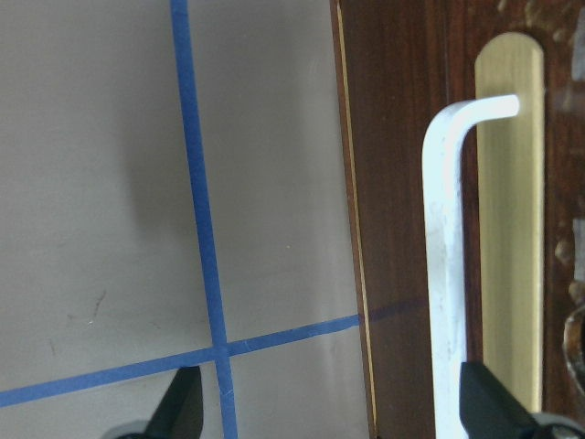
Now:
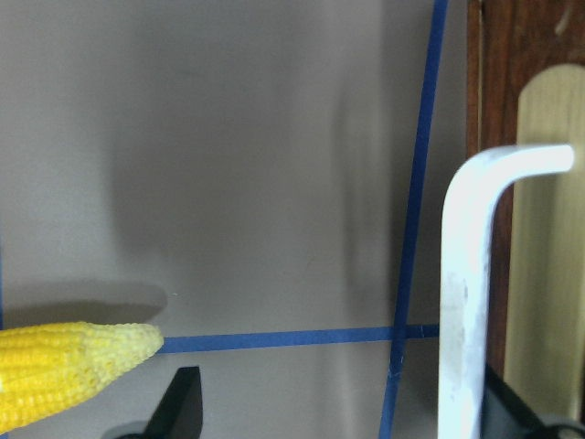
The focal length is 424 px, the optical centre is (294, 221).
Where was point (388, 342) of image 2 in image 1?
[213, 362]
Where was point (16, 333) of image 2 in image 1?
out of view
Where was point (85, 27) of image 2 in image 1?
out of view
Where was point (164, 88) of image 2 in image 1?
out of view
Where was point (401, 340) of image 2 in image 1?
[228, 358]
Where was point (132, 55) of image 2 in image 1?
out of view
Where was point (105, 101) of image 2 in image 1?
out of view
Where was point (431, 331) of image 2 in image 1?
[261, 343]
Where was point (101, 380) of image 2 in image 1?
out of view
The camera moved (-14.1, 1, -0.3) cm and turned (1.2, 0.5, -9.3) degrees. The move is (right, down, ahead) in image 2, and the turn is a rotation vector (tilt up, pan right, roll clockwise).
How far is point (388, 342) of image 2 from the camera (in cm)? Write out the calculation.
In image 1: (213, 362)
Lens distortion: small
Without the rotation = (213, 362) rotated by (-1.2, -0.5, 9.3) degrees = (186, 357)
Shift in x = 186 - 388 = -202 px
Pixels from centre = 186 - 294 = -108 px
Depth = (focal length * move right - pixels from centre * move ahead) / shift = (424 * (-14.1) - (-108) * (-0.3)) / (-202) = (-5978.4 - 32.4) / (-202) = -6010.8 / (-202) = 29.8 cm
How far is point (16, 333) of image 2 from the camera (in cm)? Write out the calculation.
In image 1: out of view, so can't triangulate
Estimated depth: about 20.3 cm
